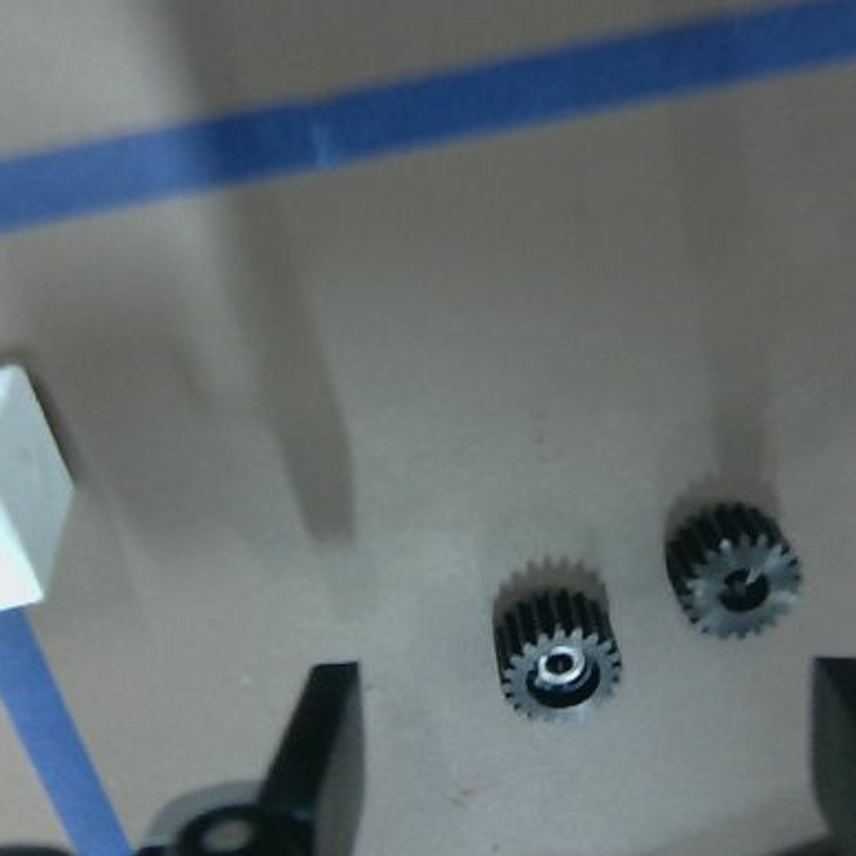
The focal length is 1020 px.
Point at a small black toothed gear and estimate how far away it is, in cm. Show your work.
Position in the image: (731, 565)
Edge pixels: (696, 514), (767, 625)
Apparent span = √((767 − 696)² + (625 − 514)²) = 132 px
True span ≈ 2.3 cm
Distance = focal length × true span ÷ apparent span = 1020 × 2.3 ÷ 132 = 17.8 cm
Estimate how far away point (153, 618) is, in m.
0.174
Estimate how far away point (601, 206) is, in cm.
15.6
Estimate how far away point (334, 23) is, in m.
0.141
